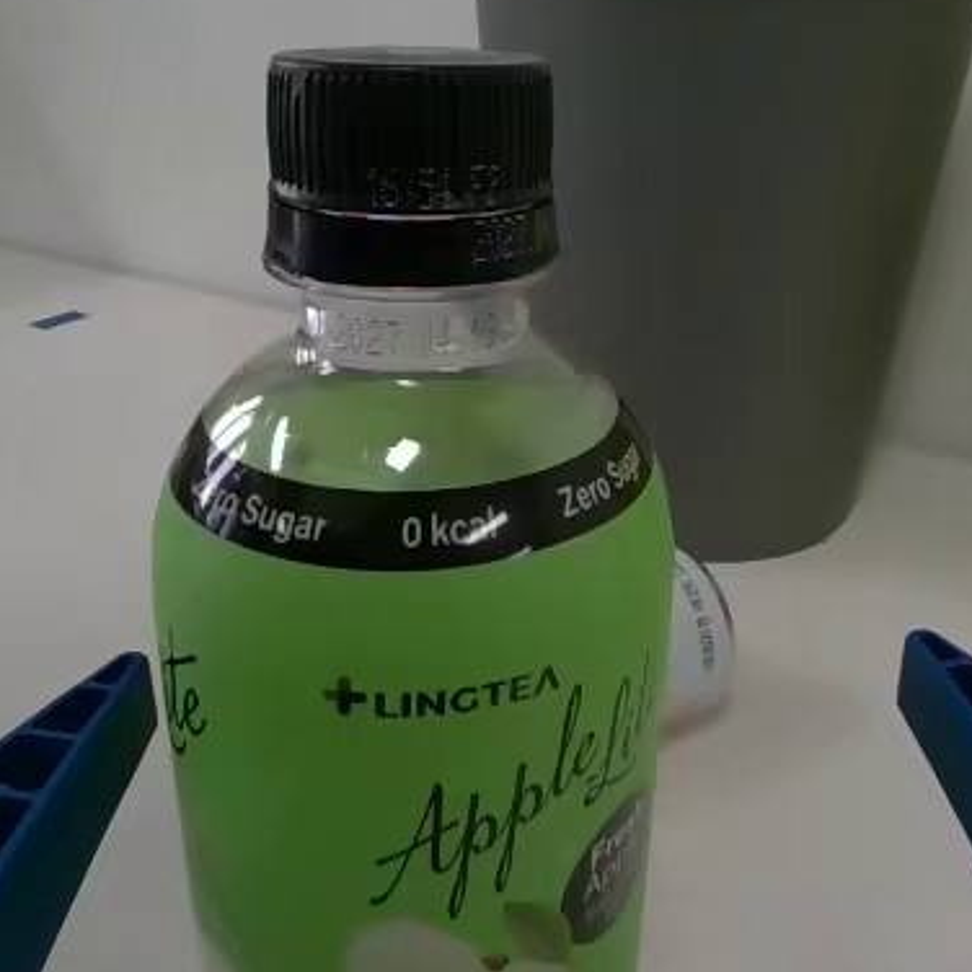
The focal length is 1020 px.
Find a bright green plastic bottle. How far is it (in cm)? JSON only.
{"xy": [414, 619], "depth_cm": 9.7}
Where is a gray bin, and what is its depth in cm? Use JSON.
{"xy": [745, 195], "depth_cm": 34.4}
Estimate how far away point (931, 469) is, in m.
0.493
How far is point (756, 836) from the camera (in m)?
0.275
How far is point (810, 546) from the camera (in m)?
0.421
